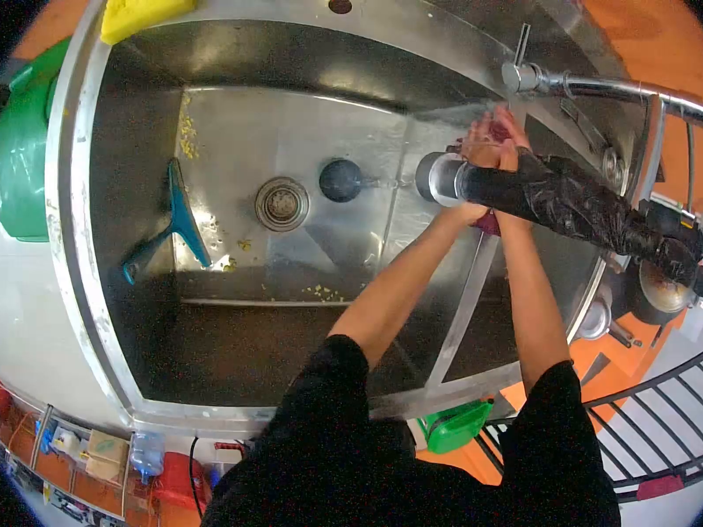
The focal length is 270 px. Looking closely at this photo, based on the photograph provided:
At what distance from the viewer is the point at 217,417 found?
35.3 centimetres

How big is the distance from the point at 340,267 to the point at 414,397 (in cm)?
34.8

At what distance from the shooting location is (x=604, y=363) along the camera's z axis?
767 millimetres

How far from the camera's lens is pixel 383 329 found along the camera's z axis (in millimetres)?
293

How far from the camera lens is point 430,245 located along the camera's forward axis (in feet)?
1.02

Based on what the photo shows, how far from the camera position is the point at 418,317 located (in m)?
0.41

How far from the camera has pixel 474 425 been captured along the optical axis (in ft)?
4.25

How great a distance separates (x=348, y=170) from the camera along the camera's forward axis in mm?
541

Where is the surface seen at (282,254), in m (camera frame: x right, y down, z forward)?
(-0.157, -0.020, 0.599)

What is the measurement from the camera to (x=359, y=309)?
0.971ft

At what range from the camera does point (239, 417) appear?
0.36 metres

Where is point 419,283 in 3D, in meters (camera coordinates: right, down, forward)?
(0.080, 0.023, 0.309)

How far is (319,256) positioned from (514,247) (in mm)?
436

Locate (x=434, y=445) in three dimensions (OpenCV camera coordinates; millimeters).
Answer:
(471, 1066, 1259)
